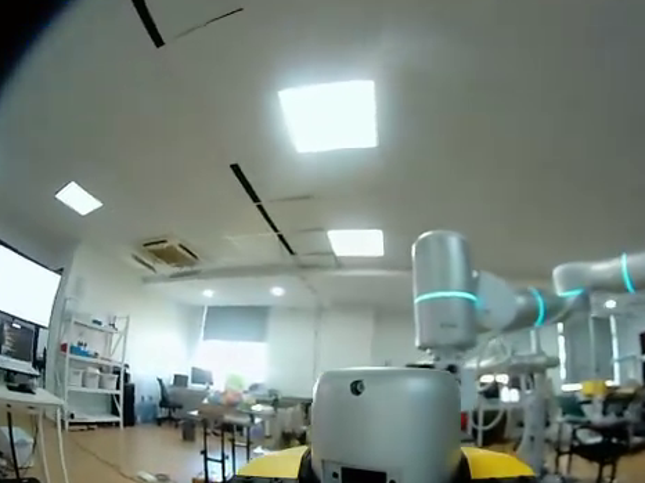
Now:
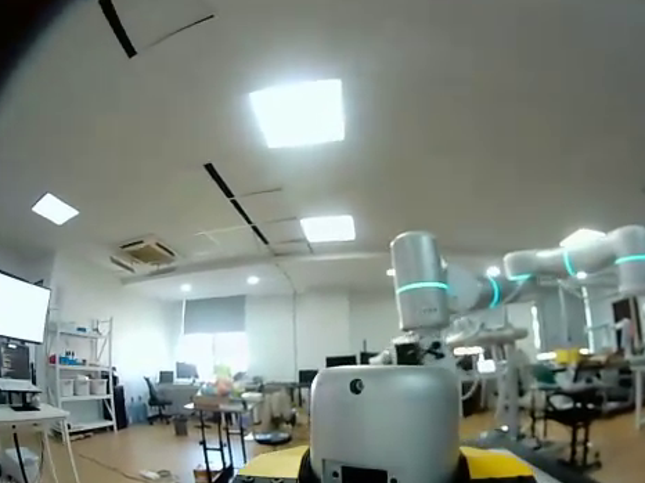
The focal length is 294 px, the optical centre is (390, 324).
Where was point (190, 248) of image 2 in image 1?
[214, 252]
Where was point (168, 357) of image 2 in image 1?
[185, 362]
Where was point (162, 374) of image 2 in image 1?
[176, 377]
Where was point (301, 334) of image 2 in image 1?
[322, 350]
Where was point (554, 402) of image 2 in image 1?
[580, 435]
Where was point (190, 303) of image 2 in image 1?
[211, 309]
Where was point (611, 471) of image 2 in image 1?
out of view
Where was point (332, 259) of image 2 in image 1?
[359, 275]
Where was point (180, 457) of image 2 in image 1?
[183, 462]
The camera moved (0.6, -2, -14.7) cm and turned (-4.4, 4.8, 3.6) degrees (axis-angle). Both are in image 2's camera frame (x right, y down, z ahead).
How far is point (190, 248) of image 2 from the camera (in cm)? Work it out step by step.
Same point in image 1: (214, 252)
Lens distortion: too large to triangulate
Depth by eye: about 323.6 cm
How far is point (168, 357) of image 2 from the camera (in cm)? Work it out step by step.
Same point in image 1: (185, 362)
Lens distortion: too large to triangulate
Depth by eye: about 463.6 cm
